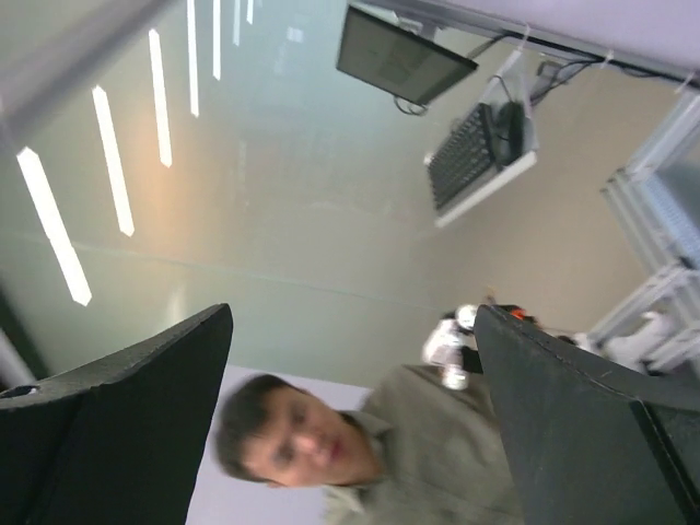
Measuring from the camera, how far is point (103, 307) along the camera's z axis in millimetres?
1806

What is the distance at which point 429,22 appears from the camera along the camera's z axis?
0.672 meters

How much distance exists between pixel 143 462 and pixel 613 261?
67.24 inches

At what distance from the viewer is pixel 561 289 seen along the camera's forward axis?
1620 millimetres

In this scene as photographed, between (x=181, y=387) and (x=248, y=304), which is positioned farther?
(x=248, y=304)

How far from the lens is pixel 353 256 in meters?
1.590

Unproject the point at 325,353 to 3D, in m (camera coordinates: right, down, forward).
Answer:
(-0.137, 0.404, 1.973)

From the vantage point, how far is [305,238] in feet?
5.059

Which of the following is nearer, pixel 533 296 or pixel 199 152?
pixel 199 152

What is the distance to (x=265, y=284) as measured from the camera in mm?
1693

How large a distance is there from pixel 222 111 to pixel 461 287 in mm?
1055

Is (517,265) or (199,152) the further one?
(517,265)

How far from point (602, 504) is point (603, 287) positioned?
1.755m

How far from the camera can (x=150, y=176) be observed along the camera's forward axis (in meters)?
1.395

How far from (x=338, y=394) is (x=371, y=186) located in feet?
3.781

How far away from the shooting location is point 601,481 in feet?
0.244

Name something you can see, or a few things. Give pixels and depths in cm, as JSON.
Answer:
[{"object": "monitor", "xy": [399, 55], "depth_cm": 62.9}, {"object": "keyboard", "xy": [470, 159], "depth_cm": 79.9}, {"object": "person", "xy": [317, 448], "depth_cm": 62.5}]

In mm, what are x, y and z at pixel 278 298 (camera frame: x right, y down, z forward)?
(-311, 129, 1739)
